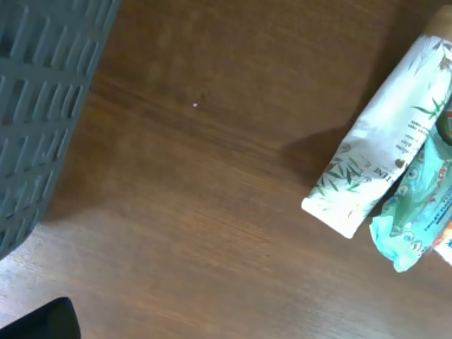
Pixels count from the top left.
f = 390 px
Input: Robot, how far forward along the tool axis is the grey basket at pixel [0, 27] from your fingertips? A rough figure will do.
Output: 4 inches.
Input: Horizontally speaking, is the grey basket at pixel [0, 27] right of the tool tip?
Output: No.
